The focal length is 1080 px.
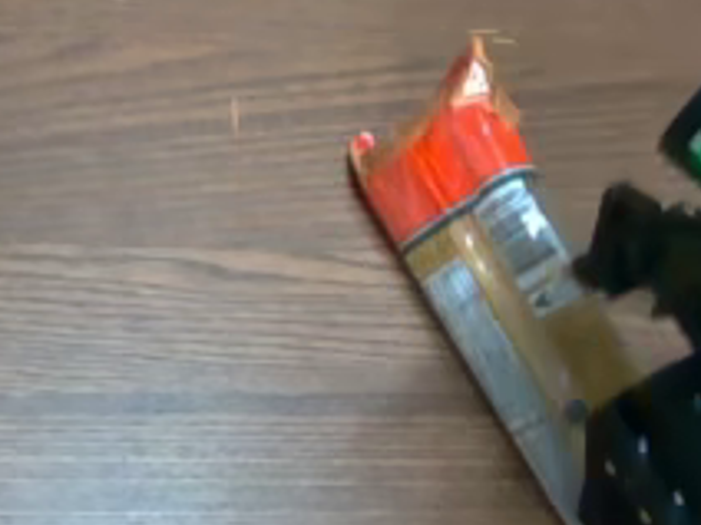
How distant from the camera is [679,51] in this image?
0.684 m

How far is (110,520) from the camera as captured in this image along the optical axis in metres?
0.435

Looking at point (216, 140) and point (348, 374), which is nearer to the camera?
point (348, 374)

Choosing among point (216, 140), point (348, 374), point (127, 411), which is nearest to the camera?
point (127, 411)

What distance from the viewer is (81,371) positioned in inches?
18.06

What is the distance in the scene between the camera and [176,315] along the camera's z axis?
48.8 centimetres

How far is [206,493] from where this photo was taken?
45.6 centimetres

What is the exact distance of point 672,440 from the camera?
1.357ft

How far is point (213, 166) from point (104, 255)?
0.077 m

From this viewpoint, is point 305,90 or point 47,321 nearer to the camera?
point 47,321

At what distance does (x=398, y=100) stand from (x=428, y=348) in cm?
14.2

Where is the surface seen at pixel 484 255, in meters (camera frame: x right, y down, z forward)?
(0.059, -0.003, 0.518)

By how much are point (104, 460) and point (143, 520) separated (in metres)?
0.030

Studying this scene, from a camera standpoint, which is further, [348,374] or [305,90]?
[305,90]

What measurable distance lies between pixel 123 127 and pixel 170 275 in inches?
3.26

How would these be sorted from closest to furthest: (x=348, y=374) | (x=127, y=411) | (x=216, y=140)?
(x=127, y=411) → (x=348, y=374) → (x=216, y=140)

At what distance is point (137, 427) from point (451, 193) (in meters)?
0.183

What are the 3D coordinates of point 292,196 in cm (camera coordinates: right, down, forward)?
(-3.0, -3.3, 54.1)

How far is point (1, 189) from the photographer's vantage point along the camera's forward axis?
0.484m

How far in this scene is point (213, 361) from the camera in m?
0.485

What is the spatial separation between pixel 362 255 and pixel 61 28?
7.52 inches

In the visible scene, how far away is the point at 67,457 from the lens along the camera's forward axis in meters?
0.440

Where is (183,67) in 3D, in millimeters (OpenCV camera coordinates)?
(-87, -100, 552)
